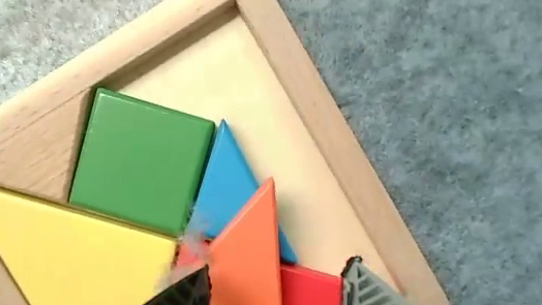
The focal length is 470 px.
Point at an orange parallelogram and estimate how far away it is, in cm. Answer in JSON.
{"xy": [242, 296], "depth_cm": 13.3}
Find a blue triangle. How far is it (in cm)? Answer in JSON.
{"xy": [228, 186], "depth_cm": 13.8}
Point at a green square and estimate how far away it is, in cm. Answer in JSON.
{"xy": [142, 162], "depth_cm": 13.7}
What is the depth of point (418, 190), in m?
0.146
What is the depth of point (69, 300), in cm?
14.2
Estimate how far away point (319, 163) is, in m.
0.144
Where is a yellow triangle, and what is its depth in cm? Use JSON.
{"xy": [72, 265], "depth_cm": 14.1}
